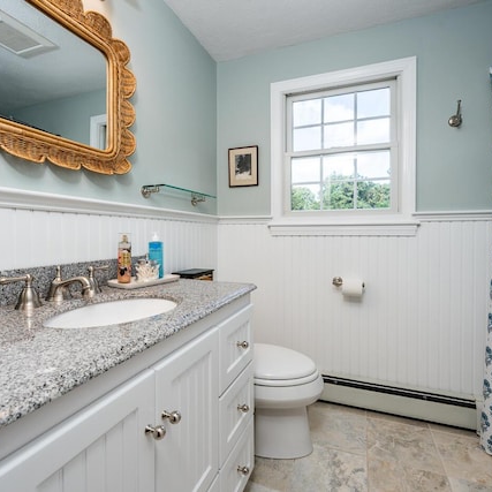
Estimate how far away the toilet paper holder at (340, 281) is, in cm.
191.9
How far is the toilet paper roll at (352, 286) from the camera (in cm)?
185.0
